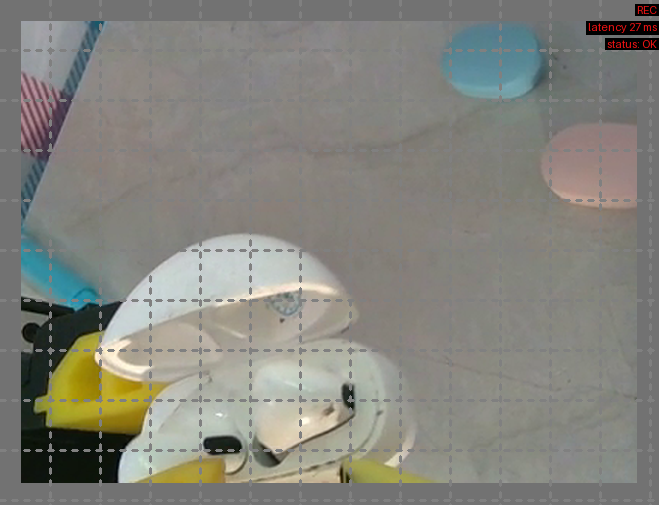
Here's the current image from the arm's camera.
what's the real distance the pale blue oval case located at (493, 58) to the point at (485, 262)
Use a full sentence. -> The distance from the pale blue oval case located at (493, 58) to the point at (485, 262) is 12.0 cm.
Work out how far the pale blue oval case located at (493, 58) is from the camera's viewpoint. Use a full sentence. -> The picture puts the pale blue oval case located at (493, 58) at a depth of 36.9 cm.
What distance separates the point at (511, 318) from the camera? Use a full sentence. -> The distance from the camera to the point at (511, 318) comes out to 35.1 cm.
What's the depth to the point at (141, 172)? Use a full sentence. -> The point at (141, 172) appears at a camera distance of 57.0 cm.
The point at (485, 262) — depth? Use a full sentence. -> The distance from the camera to the point at (485, 262) is 36.7 cm.
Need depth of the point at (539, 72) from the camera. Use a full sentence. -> Looking through the camera, the point at (539, 72) is about 36.6 cm away.
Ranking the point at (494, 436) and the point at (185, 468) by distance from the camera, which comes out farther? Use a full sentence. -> Comparing how far the point at (494, 436) and the point at (185, 468) are from the camera, the farther is the point at (494, 436).
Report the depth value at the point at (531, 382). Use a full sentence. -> Measured from the camera, the point at (531, 382) is 33.6 cm away.
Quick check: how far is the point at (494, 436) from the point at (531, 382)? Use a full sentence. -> The Euclidean distance from the point at (494, 436) to the point at (531, 382) measures 3.6 cm.
